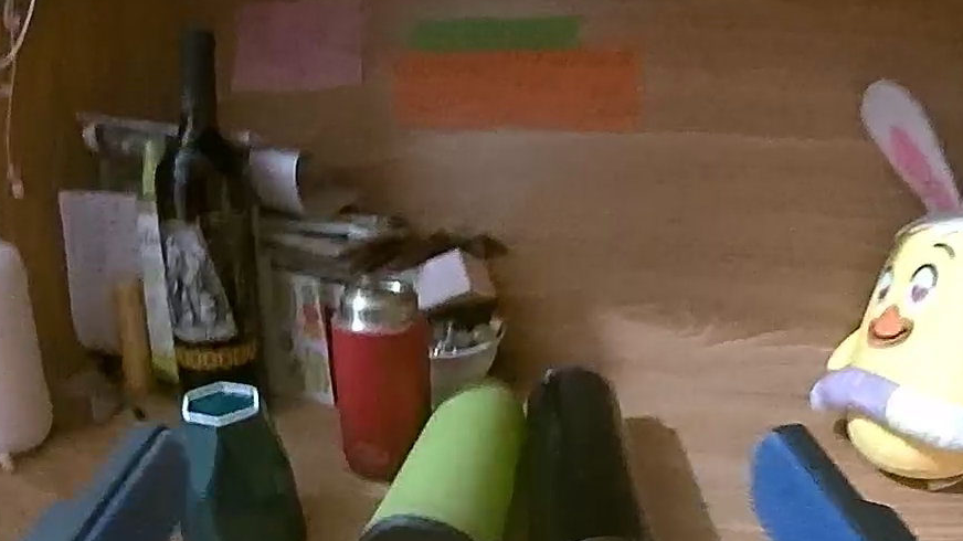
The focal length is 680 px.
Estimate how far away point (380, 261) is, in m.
0.539
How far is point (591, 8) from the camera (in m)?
0.512
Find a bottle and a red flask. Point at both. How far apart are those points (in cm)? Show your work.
Bottle: at (200, 184), depth ≈ 45.5 cm
Red flask: at (378, 325), depth ≈ 40.7 cm
Gap across the image ≈ 16.2 cm
Depth gap = 45.5 − 40.7 = 4.8 cm
Total distance = √(gap across the image² + depth gap²) = √(16.2² + 4.8²) = 16.9 cm
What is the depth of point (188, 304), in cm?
46.2
